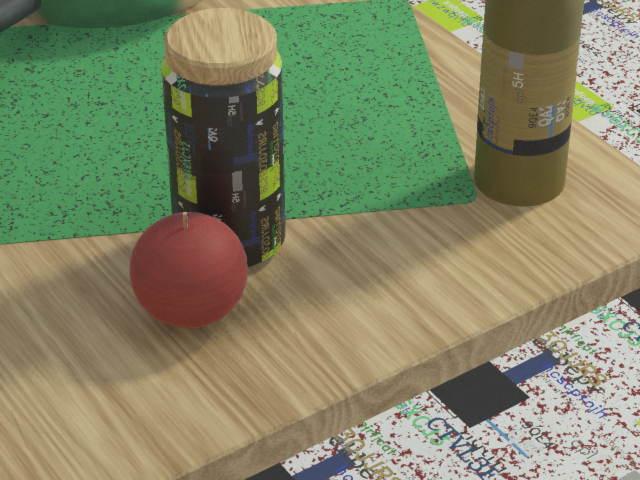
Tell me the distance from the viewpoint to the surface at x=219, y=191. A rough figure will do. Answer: Around 1.0m.
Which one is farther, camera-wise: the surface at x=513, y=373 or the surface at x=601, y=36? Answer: The surface at x=601, y=36 is farther.
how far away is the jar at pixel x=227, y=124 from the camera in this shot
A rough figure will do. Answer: Estimated at 1.0m.
